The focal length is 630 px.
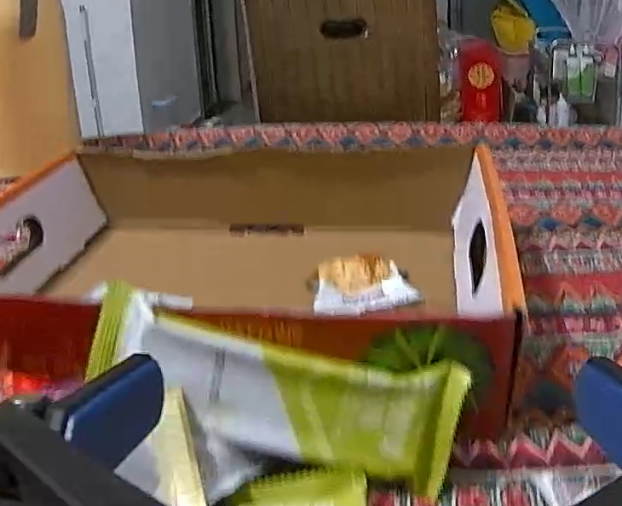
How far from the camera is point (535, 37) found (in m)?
2.344

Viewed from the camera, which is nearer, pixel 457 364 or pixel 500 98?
pixel 457 364

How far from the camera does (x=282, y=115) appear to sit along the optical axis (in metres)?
1.223

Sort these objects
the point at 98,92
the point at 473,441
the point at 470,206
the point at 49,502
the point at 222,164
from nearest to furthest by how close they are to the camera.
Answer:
the point at 49,502
the point at 473,441
the point at 470,206
the point at 222,164
the point at 98,92

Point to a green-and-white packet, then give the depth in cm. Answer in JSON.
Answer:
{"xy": [301, 398], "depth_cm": 24.0}

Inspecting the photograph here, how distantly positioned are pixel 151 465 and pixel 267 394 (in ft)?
0.176

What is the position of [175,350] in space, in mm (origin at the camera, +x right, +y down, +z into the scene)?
(-53, 38, 243)

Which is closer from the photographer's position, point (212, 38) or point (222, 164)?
point (222, 164)

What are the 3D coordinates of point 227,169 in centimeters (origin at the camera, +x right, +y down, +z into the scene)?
(-6.3, -6.2, 47.0)

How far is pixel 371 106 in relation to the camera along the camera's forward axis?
1.225 m

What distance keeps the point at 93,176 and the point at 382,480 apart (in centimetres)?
35.3

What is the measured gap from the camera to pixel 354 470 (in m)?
0.238

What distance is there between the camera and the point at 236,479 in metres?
0.234

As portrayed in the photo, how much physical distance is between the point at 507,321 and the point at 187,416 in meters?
0.128

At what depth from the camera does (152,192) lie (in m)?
0.490

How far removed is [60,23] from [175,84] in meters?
2.723

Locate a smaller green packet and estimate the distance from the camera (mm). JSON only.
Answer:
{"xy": [301, 503], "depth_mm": 221}

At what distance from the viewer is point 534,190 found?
52.5cm

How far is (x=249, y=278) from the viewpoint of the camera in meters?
0.423
